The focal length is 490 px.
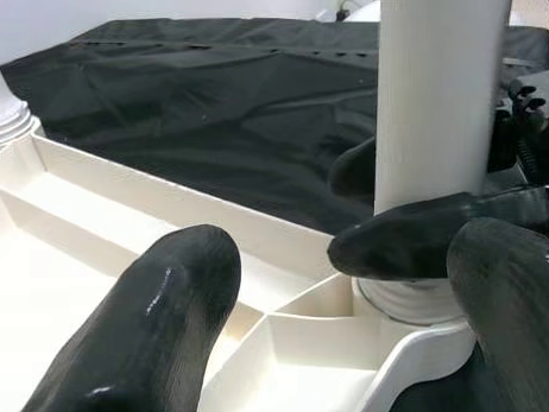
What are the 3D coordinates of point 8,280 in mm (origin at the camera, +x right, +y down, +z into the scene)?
(-140, 40, 263)

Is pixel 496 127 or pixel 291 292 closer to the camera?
pixel 496 127

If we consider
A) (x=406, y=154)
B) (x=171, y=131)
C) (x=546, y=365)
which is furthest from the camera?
(x=171, y=131)

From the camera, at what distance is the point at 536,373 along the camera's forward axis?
64mm

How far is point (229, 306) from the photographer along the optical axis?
0.312 ft

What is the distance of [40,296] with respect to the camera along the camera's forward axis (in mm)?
248

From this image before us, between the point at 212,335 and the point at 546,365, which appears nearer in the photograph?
the point at 546,365

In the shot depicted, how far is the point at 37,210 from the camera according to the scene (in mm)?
286

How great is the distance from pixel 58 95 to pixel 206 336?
423 millimetres

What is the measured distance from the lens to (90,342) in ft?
0.202

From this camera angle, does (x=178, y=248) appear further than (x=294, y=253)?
No

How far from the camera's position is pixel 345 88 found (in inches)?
13.68

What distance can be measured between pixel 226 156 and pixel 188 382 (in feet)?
0.901

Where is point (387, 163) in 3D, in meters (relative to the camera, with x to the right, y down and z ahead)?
(0.037, -0.014, 0.156)

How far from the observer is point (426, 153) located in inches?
5.71

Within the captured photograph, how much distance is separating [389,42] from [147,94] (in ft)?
1.079

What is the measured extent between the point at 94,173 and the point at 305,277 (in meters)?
0.167

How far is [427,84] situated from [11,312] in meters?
0.219

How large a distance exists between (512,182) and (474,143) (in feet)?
0.101

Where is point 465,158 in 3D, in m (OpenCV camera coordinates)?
(0.059, -0.014, 0.145)

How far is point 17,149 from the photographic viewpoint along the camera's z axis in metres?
0.334

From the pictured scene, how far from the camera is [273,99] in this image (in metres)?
0.367

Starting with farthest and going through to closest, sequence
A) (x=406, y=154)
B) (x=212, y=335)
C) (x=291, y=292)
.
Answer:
(x=291, y=292), (x=406, y=154), (x=212, y=335)
